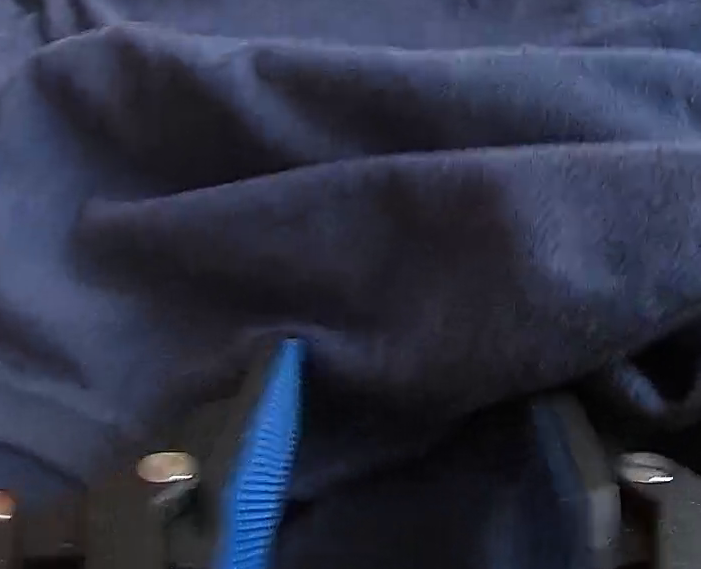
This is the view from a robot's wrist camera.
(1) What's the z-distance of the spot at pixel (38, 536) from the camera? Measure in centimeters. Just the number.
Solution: 7.1
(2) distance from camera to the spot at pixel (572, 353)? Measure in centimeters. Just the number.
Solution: 9.7
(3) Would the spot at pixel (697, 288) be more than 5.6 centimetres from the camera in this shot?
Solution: Yes
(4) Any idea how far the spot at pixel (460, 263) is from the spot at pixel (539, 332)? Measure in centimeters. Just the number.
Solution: 1.8
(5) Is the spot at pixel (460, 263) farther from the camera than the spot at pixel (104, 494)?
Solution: Yes
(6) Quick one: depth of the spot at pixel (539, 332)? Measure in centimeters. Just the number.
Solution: 9.9
